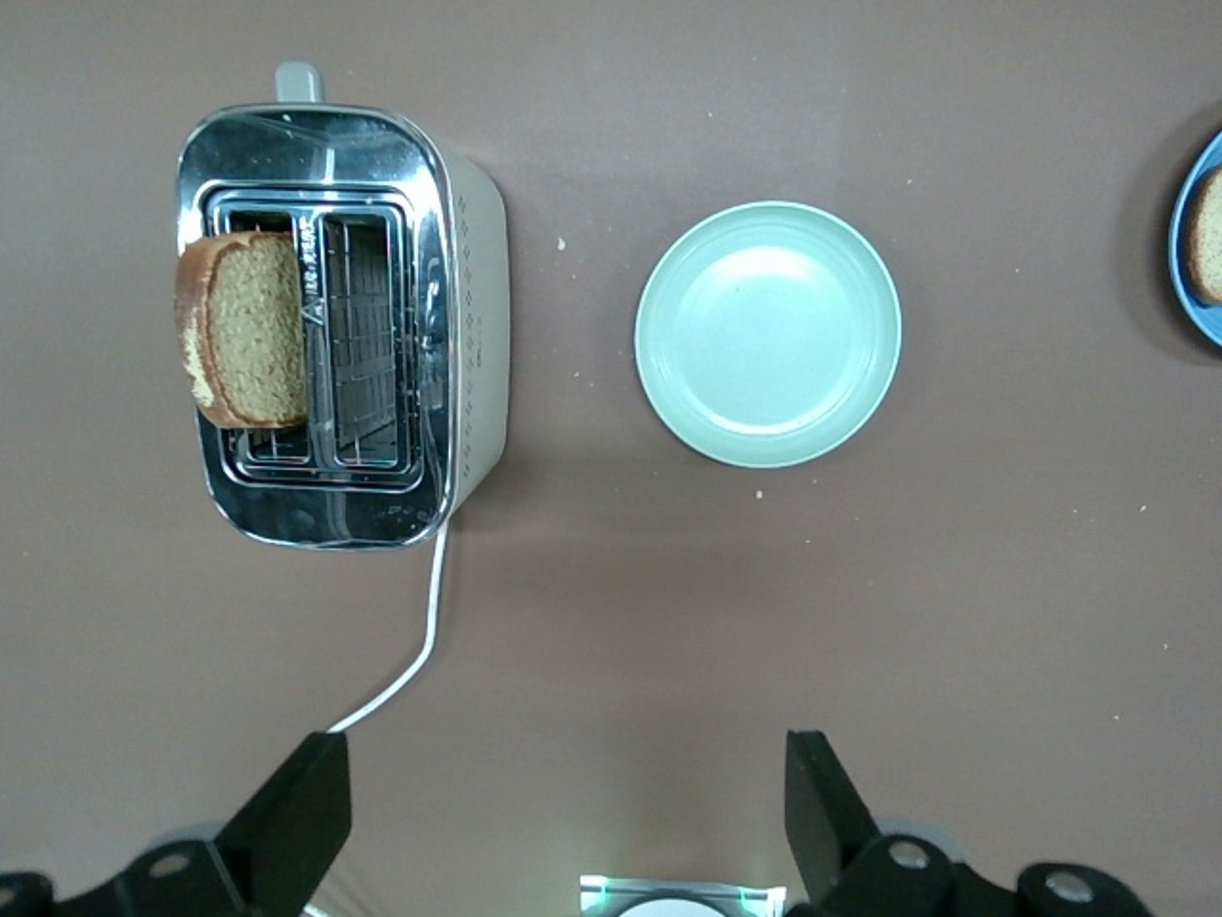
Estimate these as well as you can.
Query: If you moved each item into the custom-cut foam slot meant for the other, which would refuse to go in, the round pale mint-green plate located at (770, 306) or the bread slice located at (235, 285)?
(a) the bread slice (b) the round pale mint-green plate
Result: (b) the round pale mint-green plate
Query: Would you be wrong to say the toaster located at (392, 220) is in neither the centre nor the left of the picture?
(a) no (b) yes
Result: (b) yes
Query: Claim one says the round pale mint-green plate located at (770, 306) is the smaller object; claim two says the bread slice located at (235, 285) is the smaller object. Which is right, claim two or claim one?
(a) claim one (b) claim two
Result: (b) claim two
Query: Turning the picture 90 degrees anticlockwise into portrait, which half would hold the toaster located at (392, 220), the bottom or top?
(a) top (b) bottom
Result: (b) bottom
